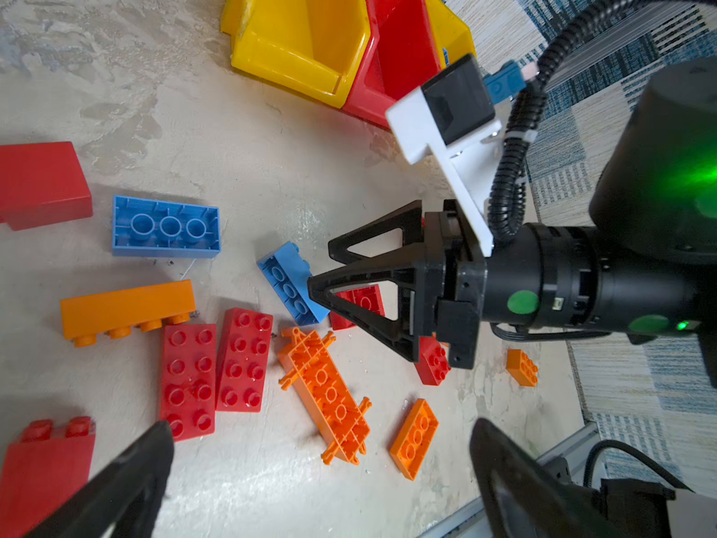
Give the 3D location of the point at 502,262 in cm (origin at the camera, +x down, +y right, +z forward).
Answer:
(-0.4, 7.6, 17.3)

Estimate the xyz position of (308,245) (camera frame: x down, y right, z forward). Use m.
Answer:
(-0.021, -0.048, 0.280)

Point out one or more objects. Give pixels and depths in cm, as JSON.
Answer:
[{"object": "long orange holed plate", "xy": [329, 396], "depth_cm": 24.2}]

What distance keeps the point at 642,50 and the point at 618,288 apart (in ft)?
2.640

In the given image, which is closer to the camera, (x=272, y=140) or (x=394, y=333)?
(x=394, y=333)

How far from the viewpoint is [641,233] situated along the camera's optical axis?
0.504 feet

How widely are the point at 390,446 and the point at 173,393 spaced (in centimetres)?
21.1

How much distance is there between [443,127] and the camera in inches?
5.89

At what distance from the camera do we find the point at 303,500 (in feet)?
0.753

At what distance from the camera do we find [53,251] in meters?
0.156

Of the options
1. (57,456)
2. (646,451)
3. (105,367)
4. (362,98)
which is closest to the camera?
(57,456)

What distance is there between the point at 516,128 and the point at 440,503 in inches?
13.43

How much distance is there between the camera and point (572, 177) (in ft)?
2.418

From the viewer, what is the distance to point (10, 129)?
15.1 centimetres

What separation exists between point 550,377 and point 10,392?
68.3 centimetres

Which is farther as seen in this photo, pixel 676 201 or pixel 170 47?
pixel 170 47

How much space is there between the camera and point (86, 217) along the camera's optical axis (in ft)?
0.557

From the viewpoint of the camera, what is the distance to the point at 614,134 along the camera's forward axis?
2.279ft
